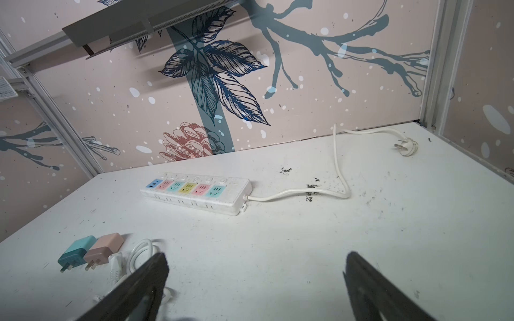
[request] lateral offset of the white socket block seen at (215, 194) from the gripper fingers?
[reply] Left: 8.0 cm
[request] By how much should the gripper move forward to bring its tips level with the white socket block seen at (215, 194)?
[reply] Approx. 23.7 cm
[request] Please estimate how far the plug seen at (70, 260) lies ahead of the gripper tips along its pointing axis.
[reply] Approx. 16.0 cm
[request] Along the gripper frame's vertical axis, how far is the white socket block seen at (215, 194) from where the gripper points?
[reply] Down: 14.2 cm
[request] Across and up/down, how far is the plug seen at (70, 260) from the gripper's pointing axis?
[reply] Left: 34.2 cm, down: 22.2 cm
